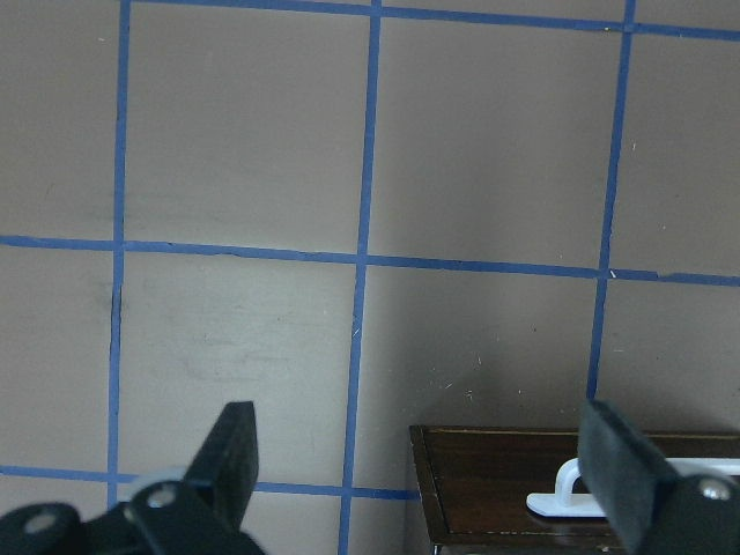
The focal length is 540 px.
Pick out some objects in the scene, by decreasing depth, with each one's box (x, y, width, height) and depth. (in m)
1. dark brown wooden box: [406, 426, 334, 129]; 0.432 m
2. white plastic handle: [526, 458, 214, 60]; 0.384 m

